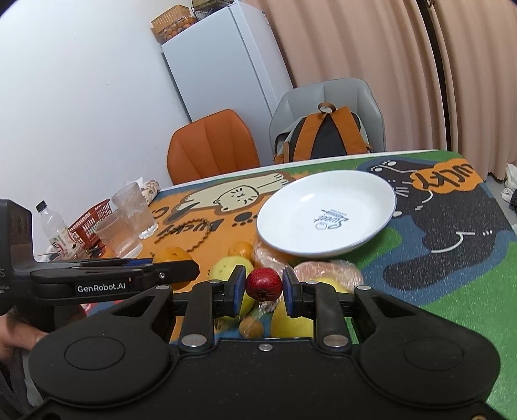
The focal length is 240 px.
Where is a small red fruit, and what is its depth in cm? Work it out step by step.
Location: (262, 282)
Edges: (263, 267), (263, 301)
Span in pixels = 301 - 267 = 34 px
Actual span ~ 1.8 cm
Depth = focal length * actual span / span in pixels = 240 * 1.8 / 34 = 12.7 cm
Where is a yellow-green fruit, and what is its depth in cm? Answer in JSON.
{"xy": [284, 327], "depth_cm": 18.8}
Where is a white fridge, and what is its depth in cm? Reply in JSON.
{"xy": [226, 61], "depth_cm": 104.8}
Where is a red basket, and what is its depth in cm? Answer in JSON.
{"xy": [81, 231], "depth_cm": 58.6}
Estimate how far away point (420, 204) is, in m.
0.320
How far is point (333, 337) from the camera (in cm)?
5.9
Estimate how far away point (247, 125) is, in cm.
122.5
